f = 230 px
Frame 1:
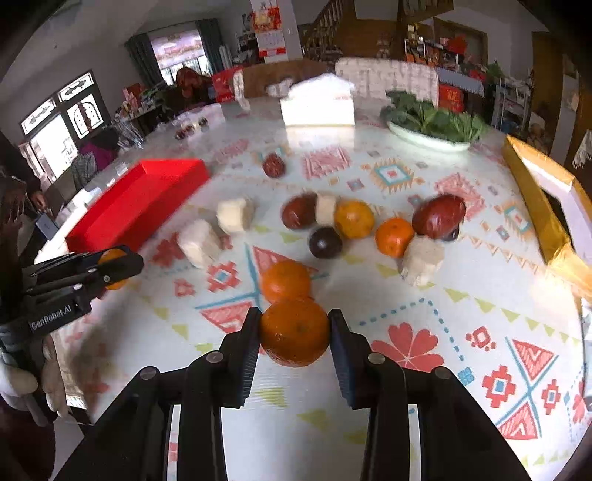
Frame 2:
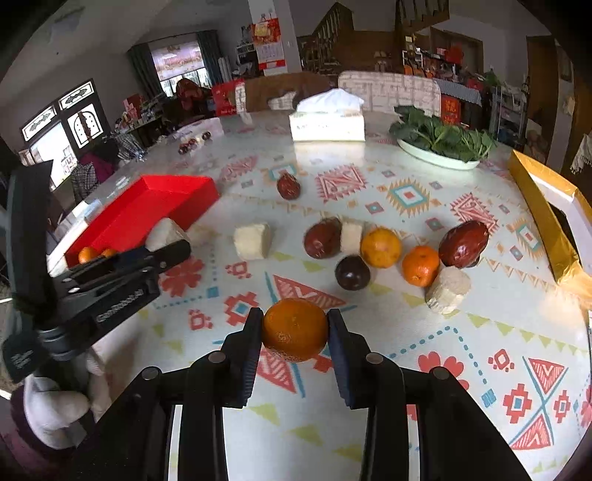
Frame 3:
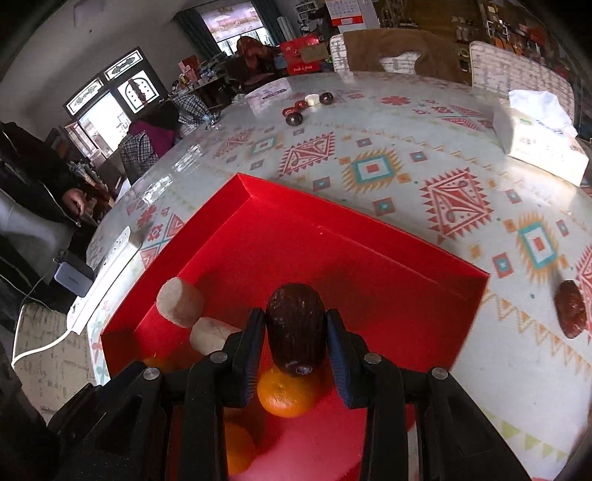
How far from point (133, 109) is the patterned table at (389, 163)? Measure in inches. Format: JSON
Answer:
{"estimate_in": 202.6}
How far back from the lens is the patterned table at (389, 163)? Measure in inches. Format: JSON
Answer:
{"estimate_in": 8.1}
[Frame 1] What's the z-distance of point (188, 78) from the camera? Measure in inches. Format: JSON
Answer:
{"estimate_in": 94.7}
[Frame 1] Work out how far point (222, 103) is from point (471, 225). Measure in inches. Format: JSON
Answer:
{"estimate_in": 37.7}
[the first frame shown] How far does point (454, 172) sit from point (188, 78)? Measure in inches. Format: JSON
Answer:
{"estimate_in": 150.0}
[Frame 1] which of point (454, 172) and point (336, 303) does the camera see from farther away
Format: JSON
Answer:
{"estimate": "point (454, 172)"}
